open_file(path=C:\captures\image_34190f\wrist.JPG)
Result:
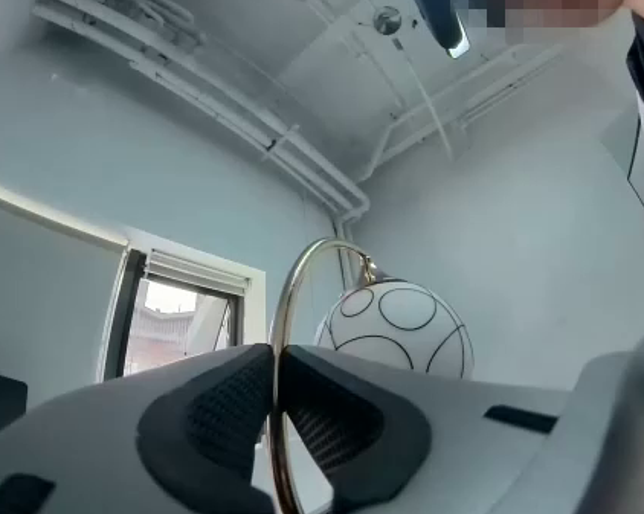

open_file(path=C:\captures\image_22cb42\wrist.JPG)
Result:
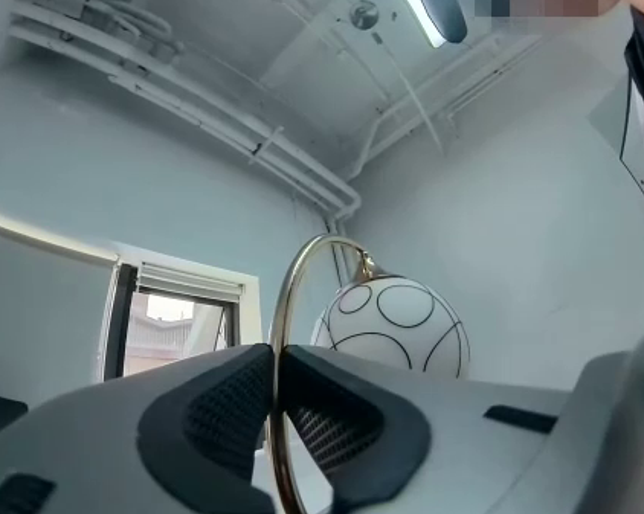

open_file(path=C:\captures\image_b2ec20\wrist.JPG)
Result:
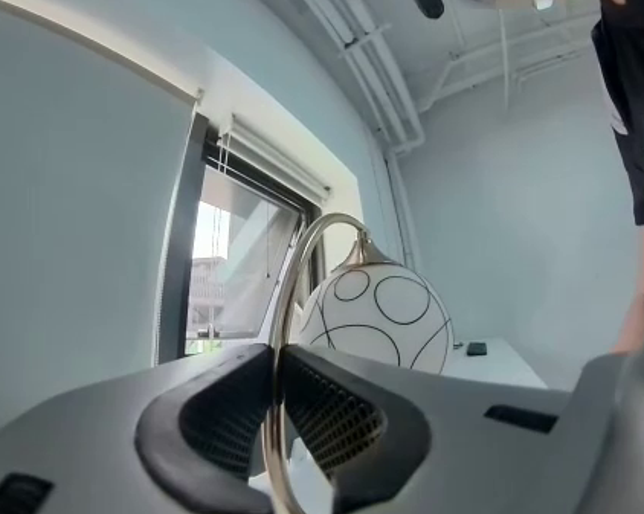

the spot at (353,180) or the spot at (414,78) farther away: the spot at (414,78)
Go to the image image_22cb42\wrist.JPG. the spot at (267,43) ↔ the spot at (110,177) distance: 1.69 metres
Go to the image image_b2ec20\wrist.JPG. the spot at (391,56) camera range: 1.28 metres
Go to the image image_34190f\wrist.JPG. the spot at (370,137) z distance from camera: 2.50 metres
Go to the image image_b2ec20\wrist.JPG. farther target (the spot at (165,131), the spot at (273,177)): the spot at (273,177)
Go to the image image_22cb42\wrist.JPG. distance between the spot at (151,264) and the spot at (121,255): 0.17 metres
